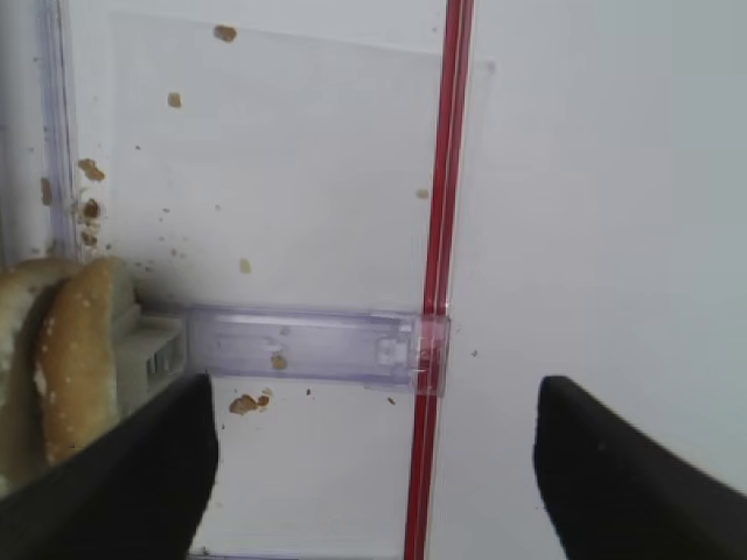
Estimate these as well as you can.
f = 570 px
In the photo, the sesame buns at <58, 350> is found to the left of the gripper.
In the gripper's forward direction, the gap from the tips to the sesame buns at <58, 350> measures 0.060 metres.
